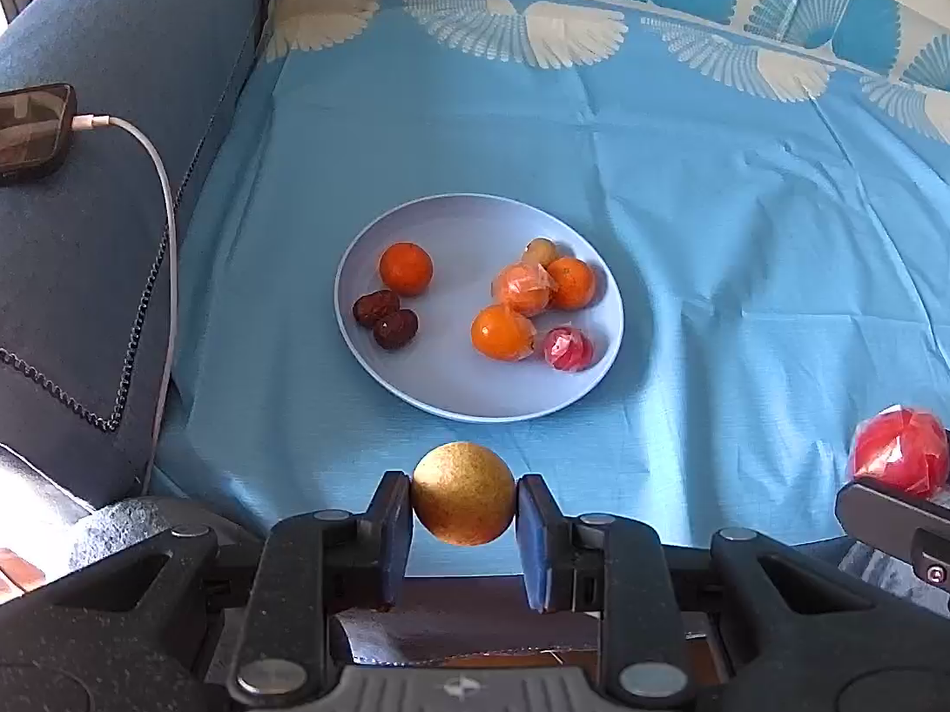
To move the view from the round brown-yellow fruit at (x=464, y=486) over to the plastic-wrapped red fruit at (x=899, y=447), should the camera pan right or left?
right
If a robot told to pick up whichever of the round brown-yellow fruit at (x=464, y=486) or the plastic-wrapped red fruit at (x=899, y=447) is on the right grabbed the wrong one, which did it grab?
the round brown-yellow fruit
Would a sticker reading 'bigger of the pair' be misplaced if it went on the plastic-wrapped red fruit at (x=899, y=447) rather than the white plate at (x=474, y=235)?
yes
